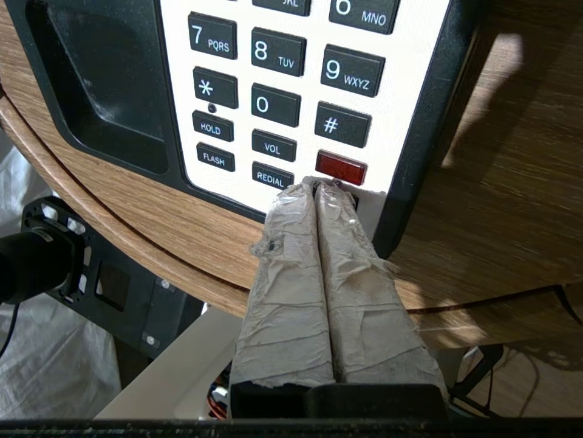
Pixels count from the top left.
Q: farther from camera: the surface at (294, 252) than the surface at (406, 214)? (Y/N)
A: N
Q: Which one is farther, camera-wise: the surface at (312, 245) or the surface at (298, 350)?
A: The surface at (312, 245)
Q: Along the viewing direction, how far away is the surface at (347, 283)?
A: Approx. 3.5 inches
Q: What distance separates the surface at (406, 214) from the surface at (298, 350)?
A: Approx. 2.5 inches
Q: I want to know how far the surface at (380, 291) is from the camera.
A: Approx. 3.5 inches
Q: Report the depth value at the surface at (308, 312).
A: Approx. 3.2 inches
